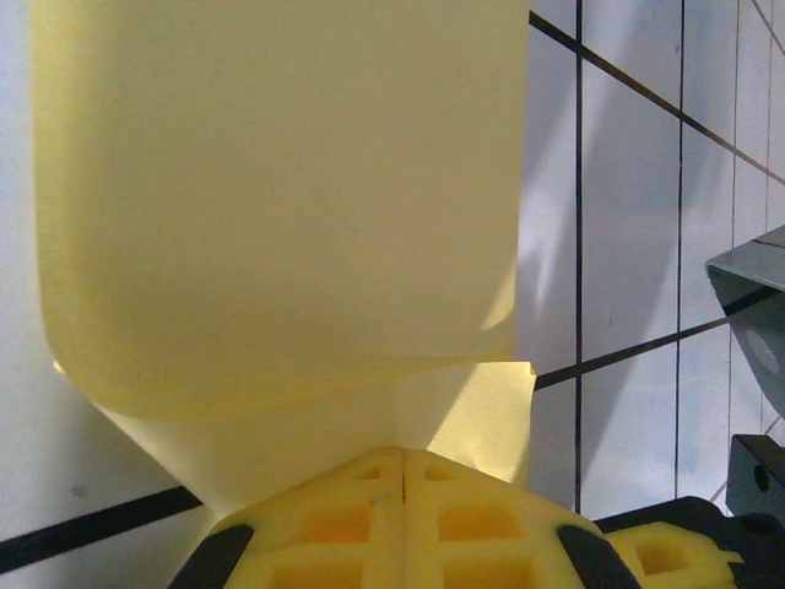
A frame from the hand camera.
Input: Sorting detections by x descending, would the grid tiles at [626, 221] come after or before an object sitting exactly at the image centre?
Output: Before
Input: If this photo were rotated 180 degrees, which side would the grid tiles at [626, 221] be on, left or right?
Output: Left
